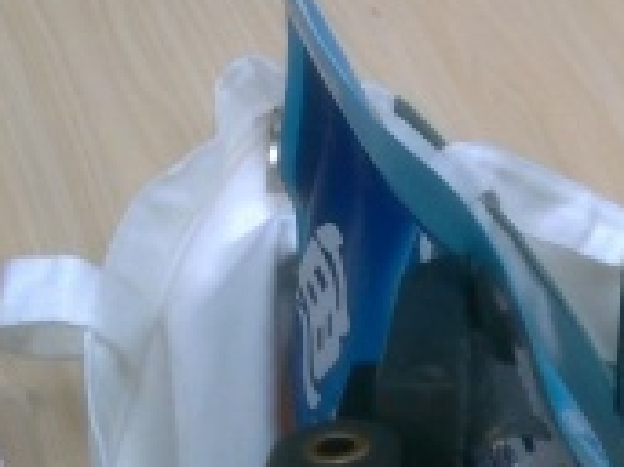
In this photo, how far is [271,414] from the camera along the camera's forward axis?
0.727ft

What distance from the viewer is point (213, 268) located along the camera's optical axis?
11.78 inches

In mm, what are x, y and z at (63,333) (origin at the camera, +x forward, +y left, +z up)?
(300, 85, -36)

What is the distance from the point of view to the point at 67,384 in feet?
1.136

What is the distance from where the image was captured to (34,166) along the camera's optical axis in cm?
40.7

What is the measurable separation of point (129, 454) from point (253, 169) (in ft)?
0.388

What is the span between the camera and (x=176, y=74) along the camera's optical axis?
436 millimetres

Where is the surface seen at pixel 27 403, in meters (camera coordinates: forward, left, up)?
(0.343, 0.111, -0.068)

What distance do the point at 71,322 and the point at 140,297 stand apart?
0.030 metres

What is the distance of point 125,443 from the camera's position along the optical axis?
0.265 m

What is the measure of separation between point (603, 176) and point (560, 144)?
29mm

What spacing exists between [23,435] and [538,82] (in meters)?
0.304

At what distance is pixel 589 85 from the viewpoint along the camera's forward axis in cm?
43.1

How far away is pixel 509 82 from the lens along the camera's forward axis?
1.419 feet

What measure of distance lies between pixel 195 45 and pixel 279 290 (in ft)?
0.797

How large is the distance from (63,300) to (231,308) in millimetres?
55

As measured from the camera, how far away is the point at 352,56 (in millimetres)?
442

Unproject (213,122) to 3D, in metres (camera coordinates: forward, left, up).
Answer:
(0.419, 0.047, 0.056)
